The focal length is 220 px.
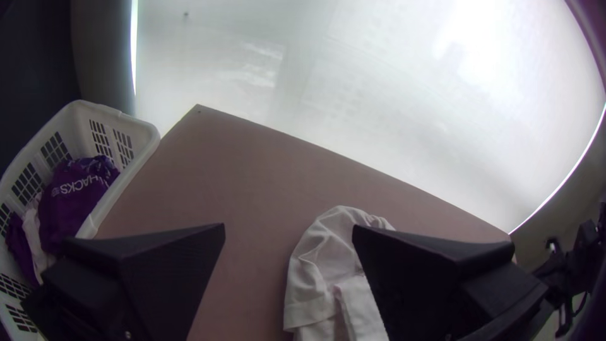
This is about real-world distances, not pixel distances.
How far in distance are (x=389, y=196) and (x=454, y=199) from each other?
1.357 ft

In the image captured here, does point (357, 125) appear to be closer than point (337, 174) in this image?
No

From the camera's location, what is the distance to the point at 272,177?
0.39 m

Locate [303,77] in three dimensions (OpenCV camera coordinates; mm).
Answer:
(39, -234, 491)

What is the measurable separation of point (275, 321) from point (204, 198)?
21.0cm

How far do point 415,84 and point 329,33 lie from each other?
235 mm

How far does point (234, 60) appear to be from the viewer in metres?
0.49

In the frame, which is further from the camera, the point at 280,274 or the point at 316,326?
the point at 280,274

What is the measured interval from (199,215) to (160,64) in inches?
21.21

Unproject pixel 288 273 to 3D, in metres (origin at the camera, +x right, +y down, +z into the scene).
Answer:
(0.000, 0.129, 0.265)

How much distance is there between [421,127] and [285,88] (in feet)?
1.23

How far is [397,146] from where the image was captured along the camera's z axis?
0.55 metres

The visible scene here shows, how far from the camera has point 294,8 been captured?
14.89 inches

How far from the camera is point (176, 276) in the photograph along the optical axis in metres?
0.06

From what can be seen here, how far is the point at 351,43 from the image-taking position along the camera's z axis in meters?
0.41

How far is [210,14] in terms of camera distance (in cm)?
41.0

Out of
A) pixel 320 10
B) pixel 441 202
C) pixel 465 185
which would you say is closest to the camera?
pixel 320 10

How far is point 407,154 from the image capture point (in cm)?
55.9

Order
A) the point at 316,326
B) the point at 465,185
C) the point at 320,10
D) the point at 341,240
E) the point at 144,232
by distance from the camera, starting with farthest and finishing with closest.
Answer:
the point at 465,185
the point at 320,10
the point at 341,240
the point at 144,232
the point at 316,326

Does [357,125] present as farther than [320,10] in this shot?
Yes

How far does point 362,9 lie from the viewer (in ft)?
1.14

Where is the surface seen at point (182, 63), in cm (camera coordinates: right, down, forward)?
(-30.5, -32.2, 52.0)

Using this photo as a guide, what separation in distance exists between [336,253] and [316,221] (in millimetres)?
59
